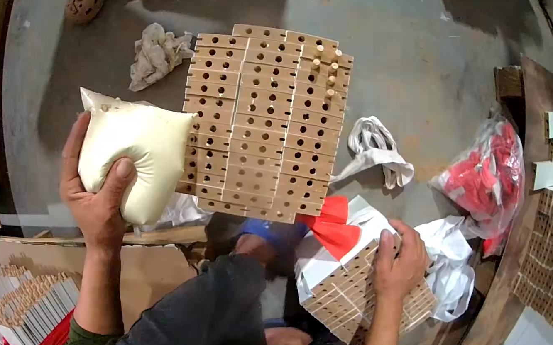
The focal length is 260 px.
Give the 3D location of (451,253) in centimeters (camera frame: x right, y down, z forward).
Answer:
(40.6, 17.2, 46.3)

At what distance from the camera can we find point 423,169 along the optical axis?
500 mm

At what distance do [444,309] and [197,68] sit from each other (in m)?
0.834

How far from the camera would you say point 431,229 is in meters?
0.509

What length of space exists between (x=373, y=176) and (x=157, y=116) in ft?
1.393

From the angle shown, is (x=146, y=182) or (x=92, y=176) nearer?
(x=92, y=176)

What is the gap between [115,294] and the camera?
227 mm

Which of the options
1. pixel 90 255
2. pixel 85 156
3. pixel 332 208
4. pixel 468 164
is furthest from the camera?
pixel 468 164

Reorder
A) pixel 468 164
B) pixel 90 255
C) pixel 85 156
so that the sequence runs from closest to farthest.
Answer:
pixel 85 156
pixel 90 255
pixel 468 164

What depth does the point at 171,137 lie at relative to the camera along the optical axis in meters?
0.213

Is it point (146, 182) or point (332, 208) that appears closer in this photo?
point (146, 182)

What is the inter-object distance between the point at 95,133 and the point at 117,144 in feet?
0.081

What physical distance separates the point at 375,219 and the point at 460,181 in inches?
9.19

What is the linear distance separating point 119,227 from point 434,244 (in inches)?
22.81

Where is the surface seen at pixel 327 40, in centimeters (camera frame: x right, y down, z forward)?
(6.1, -15.4, 26.5)

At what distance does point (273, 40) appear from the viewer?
262mm

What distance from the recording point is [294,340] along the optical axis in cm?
49.2

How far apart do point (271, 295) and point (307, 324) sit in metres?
0.128

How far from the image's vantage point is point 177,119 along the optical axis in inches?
8.81

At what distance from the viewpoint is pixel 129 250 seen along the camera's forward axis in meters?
0.401

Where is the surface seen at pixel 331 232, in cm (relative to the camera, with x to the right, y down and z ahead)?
(7.9, 8.4, 35.1)

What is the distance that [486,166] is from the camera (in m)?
0.400

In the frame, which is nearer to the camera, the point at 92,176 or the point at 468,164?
the point at 92,176
